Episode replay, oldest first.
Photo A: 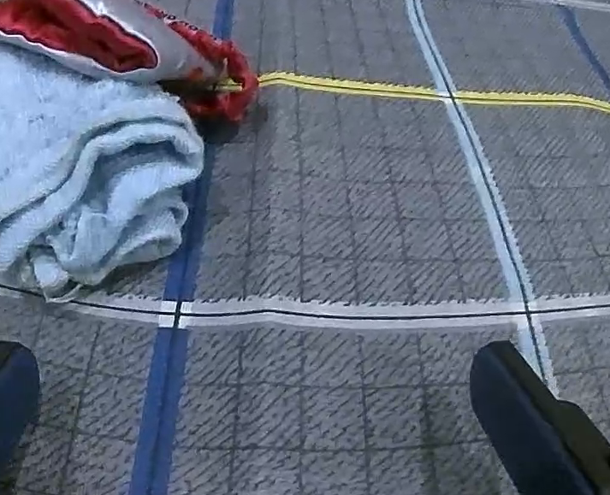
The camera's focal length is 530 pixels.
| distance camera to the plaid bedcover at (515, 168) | 8 inches. |
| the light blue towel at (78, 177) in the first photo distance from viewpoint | 5 inches. |
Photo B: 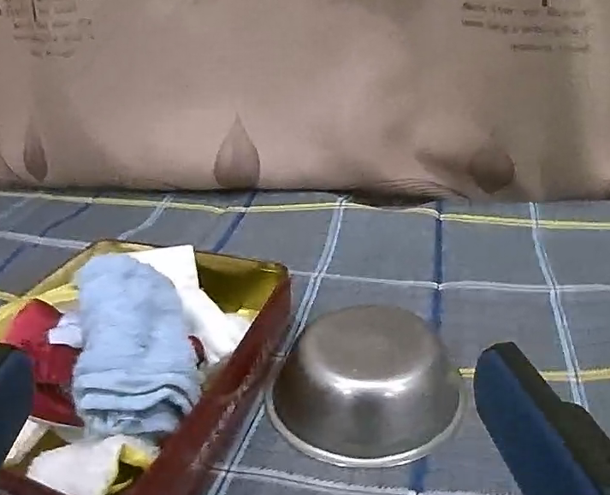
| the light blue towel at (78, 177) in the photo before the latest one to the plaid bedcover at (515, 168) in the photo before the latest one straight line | 6 inches. |
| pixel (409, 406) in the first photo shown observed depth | 5 inches. |
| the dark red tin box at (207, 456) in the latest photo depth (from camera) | 10 inches. |
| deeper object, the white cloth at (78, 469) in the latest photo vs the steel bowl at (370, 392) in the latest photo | The steel bowl. |
